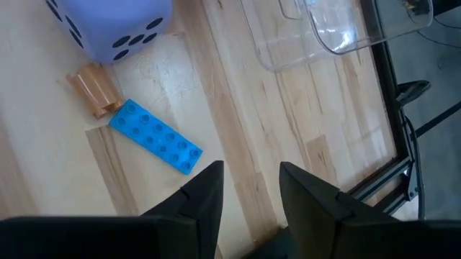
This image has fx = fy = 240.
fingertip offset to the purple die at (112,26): 3.8 in left; 2.6 in up; 3.5 in forward
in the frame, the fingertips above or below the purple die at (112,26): below
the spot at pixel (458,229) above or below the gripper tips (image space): below
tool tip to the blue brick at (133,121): 6.5 in
